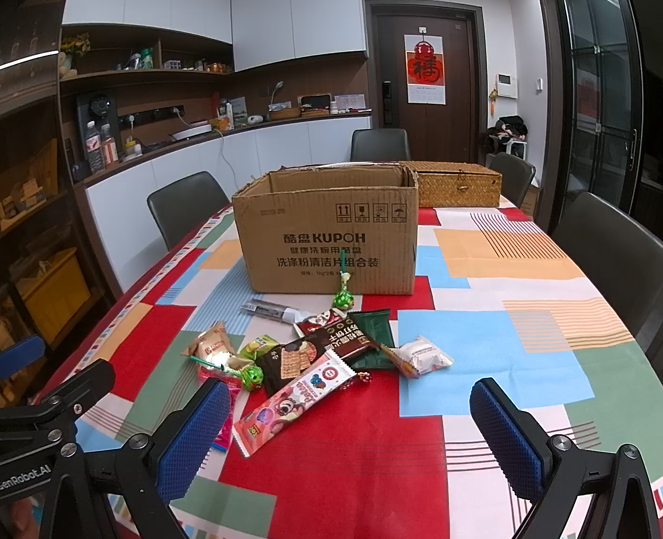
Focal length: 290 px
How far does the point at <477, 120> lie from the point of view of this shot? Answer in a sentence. The distance from the camera to the point at <477, 120> is 205.8 centimeters.
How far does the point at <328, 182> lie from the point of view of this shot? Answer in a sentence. The distance from the camera to the point at <328, 182> is 46.4 centimeters.
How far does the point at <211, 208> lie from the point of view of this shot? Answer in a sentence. The distance from the camera to the point at <211, 208> is 109.9 centimeters.
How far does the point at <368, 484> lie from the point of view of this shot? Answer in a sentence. The distance from the camera to the point at <368, 484> is 18.0 centimeters.
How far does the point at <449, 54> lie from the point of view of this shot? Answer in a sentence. The distance from the camera to the point at <449, 54> is 187.3 centimeters.
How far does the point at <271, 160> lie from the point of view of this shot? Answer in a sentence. The distance from the camera to the point at <271, 160> is 217.4 centimeters.
